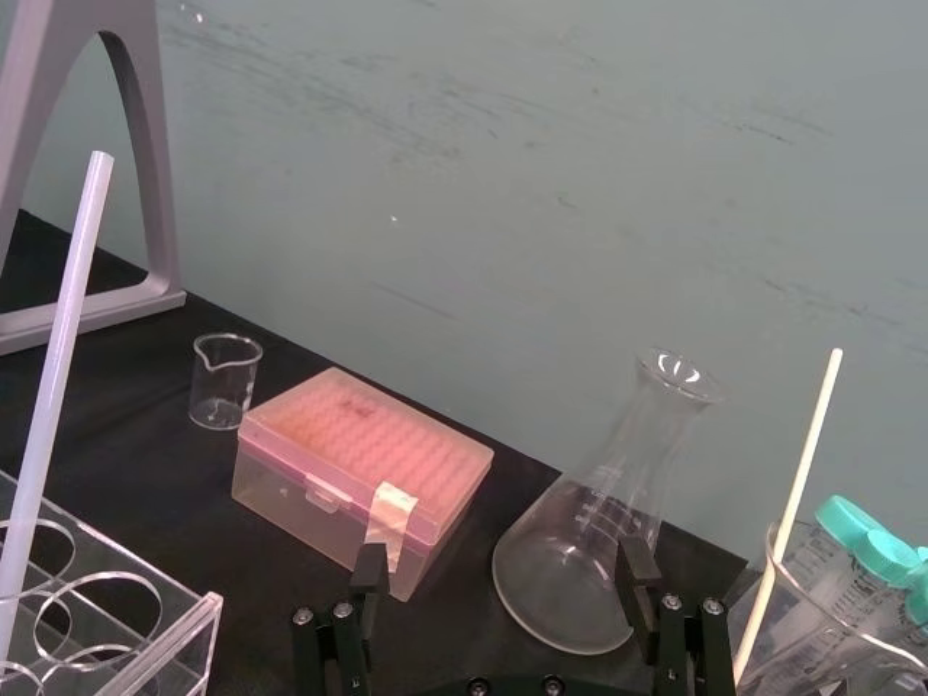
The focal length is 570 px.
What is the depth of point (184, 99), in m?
0.727
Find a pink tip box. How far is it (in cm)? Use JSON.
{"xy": [342, 464], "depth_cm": 27.9}
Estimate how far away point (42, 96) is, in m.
0.305
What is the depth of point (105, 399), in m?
0.344
